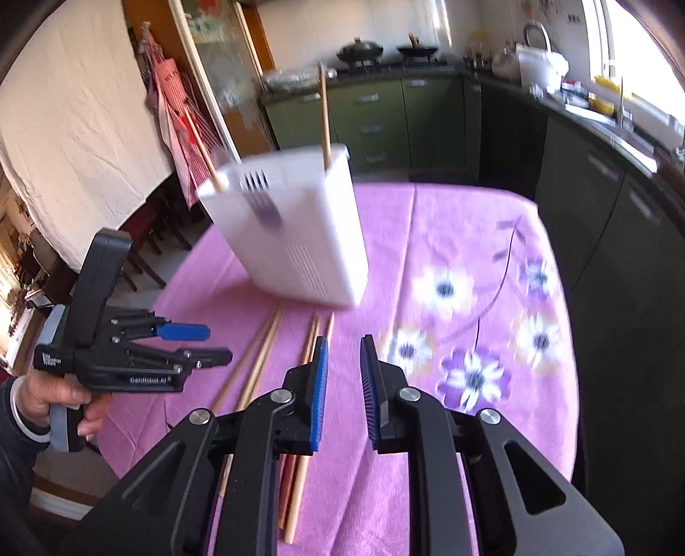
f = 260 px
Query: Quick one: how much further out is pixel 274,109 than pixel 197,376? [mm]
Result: 1128
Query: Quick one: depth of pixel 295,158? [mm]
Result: 221
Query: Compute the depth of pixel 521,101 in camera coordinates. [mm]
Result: 673
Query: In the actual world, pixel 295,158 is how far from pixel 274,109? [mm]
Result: 1590
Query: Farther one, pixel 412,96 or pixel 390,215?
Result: pixel 412,96
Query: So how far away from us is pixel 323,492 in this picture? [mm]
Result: 171
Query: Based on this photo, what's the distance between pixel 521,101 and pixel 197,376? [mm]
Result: 1289
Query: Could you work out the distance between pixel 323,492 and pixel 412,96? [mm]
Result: 1793
